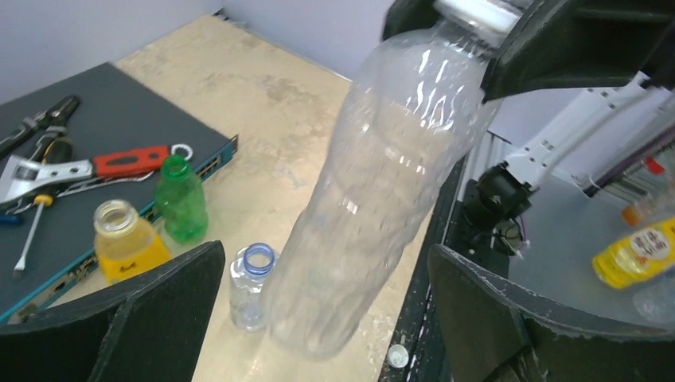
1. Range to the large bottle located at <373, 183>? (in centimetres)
12.4cm
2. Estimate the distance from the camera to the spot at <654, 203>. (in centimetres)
71.7cm
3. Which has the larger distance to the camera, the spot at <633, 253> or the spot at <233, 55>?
The spot at <233, 55>
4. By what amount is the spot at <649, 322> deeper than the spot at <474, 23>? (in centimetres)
52.0cm
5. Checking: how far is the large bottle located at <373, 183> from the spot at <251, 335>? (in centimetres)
40.3cm
